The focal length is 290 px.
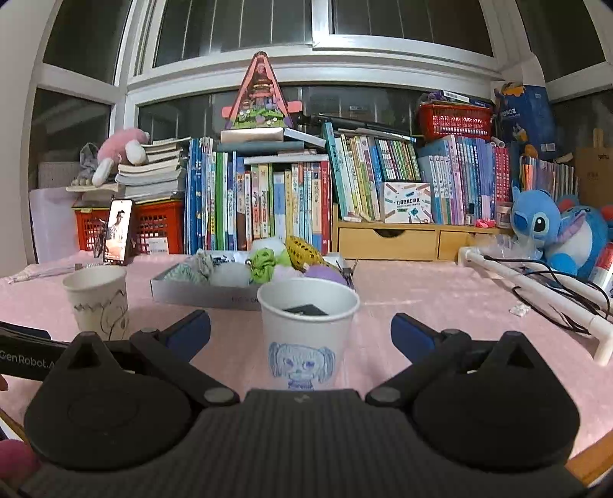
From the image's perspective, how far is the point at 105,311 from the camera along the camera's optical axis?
21.2cm

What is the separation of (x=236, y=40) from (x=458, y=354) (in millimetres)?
1119

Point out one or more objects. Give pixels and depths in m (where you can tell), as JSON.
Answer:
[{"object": "white pipe rack", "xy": [536, 291], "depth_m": 0.315}, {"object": "shallow white tray", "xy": [215, 297], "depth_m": 0.369}, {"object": "blue plush toy", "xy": [552, 226]}, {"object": "blue drawing", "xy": [301, 364], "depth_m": 0.185}]

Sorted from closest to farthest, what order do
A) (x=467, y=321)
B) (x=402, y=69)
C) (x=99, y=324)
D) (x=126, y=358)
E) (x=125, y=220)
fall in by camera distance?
(x=126, y=358), (x=99, y=324), (x=467, y=321), (x=125, y=220), (x=402, y=69)

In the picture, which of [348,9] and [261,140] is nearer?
[261,140]

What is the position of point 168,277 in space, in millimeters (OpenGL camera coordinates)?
(-196, -47, -381)

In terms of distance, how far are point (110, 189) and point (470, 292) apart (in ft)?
2.632

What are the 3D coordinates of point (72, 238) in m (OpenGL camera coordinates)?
(-0.671, 0.019, -0.628)

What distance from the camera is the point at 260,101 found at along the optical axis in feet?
2.258

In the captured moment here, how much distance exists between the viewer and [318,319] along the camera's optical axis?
17.3 cm

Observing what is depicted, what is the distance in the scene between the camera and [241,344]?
0.286m

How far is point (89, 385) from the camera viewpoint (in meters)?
0.048

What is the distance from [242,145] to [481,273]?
0.604 m

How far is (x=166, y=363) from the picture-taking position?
67mm

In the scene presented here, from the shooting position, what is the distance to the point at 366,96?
82.1 centimetres

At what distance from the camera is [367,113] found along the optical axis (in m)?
0.846

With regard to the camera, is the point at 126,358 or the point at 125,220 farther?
the point at 125,220

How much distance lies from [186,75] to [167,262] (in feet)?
2.086
